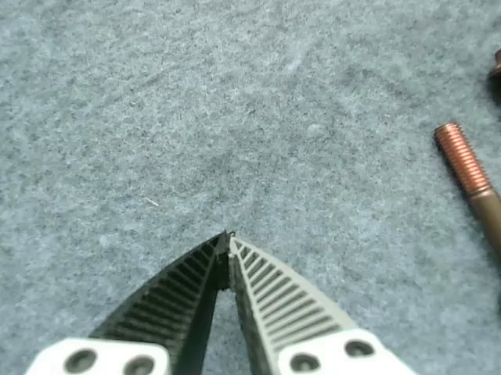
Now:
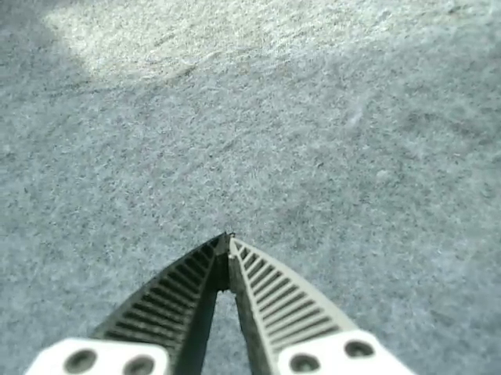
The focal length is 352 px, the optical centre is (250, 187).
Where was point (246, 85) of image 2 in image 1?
[179, 12]
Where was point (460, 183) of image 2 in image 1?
[386, 145]
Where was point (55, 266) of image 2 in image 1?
out of view
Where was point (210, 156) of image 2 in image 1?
[131, 90]
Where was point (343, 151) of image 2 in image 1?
[276, 100]
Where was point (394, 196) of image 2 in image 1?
[323, 152]
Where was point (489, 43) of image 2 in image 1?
[434, 2]
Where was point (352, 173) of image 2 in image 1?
[284, 124]
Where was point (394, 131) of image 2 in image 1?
[331, 84]
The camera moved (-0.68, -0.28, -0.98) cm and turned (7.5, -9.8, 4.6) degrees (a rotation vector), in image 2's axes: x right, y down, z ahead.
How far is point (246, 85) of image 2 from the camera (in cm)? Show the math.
In image 1: (179, 12)
Lens distortion: small
Without the rotation = (179, 12) rotated by (-7.5, 9.8, -4.6) degrees = (231, 73)
Disparity in x = 231 − 246 = -15 px
Pixels from centre = 231 − 250 = -19 px
Depth = (focal length × move right − pixels from centre × move ahead) / disparity = (352 × (-0.68) − (-19) × (-0.98)) / (-15) = (-239.36 − 18.62) / (-15) = -257.98 / (-15) = 17.2 cm
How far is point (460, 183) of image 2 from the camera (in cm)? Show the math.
In image 1: (386, 145)
Lens distortion: small
Without the rotation = (386, 145) rotated by (-7.5, 9.8, -4.6) degrees = (457, 176)
Disparity in y = 176 − 183 = -7 px, too small to triangulate
Depth ≈ 13.8 cm
